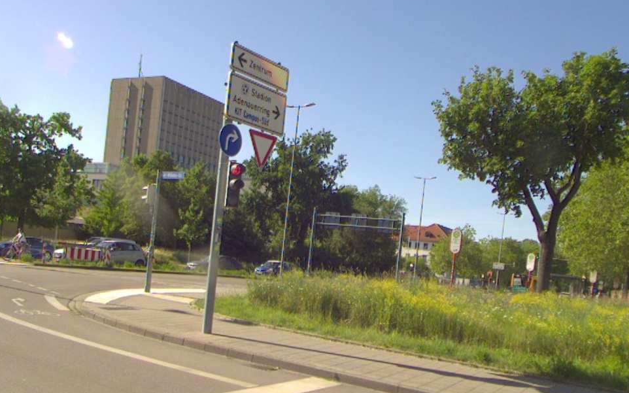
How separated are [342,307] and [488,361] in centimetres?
419

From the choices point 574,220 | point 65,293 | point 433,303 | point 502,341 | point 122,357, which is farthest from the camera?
point 574,220

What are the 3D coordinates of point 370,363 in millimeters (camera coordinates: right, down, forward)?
(936, 2700, 10636)

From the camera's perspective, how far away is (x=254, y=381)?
334 inches

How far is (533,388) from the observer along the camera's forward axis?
1004 centimetres

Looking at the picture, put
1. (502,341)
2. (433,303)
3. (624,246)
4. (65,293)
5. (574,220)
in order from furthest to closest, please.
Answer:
(574,220), (624,246), (65,293), (433,303), (502,341)

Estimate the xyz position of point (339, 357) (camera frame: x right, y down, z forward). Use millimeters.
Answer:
(429, 2659, 10887)

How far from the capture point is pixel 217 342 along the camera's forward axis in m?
11.1

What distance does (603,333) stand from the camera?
12.2 m

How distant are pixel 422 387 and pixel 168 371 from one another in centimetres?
363

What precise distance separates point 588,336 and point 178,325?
26.1 ft

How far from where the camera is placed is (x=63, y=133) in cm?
5556

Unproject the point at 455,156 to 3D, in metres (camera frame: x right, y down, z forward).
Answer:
(5.72, -1.50, 27.03)

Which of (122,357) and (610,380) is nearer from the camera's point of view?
(122,357)

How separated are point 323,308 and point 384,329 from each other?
167 cm

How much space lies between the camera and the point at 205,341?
11124 millimetres

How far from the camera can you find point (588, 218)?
5585 cm

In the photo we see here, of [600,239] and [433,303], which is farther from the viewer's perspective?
[600,239]

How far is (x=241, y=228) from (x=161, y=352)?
6989 cm

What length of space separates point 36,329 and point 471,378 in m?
7.34

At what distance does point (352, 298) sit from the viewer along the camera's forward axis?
49.2 feet

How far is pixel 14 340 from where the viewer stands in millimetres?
9328

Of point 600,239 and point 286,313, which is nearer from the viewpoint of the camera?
point 286,313
